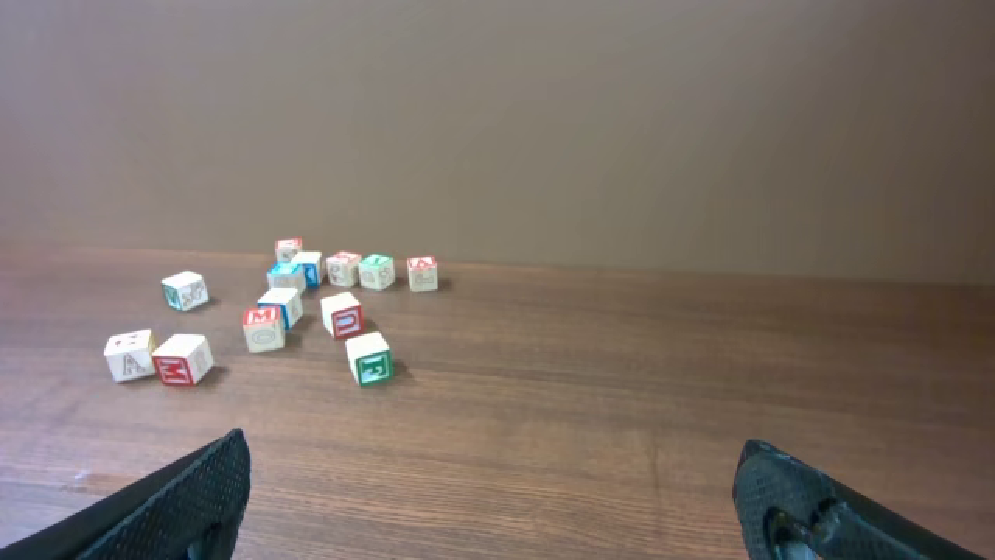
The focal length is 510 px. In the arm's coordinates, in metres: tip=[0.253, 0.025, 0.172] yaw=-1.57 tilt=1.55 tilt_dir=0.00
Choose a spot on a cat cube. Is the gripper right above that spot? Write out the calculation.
Cat cube: at (184, 360)
Going straight down, the gripper lands: below the image
Error right in the image ≈ -0.250 m
Error up in the image ≈ 0.265 m
Image right, in the arm's axes = (cos(yaw), sin(yaw)) = (cos(-1.57), sin(-1.57)) = (0.001, -1.000)
Image up, in the arm's axes = (-sin(yaw), cos(yaw)) = (1.000, 0.001)
Move = error right × image right + error up × image up = -0.250 × (0.001, -1.000) + 0.265 × (1.000, 0.001) = (0.265, 0.250) m
Target = tip + move = (0.253, 0.025) + (0.265, 0.250) = (0.518, 0.275) m
Distance to move = √(0.265² + 0.250²) = 0.364 m
Lined up (within 0.02 m)? 0.364 ≥ 0.02, so no
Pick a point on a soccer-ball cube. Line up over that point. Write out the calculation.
Soccer-ball cube: at (339, 305)
Going straight down, the gripper lands: below the image
Error right in the image ≈ -0.146 m
Error up in the image ≈ 0.349 m
Image right, in the arm's axes = (cos(yaw), sin(yaw)) = (cos(-1.57), sin(-1.57)) = (0.001, -1.000)
Image up, in the arm's axes = (-sin(yaw), cos(yaw)) = (1.000, 0.001)
Move = error right × image right + error up × image up = -0.146 × (0.001, -1.000) + 0.349 × (1.000, 0.001) = (0.349, 0.146) m
Target = tip + move = (0.253, 0.025) + (0.349, 0.146) = (0.602, 0.171) m
Distance to move = √(0.349² + 0.146²) = 0.378 m
Lined up before moving (within 0.02 m)? 0.378 ≥ 0.02, so no
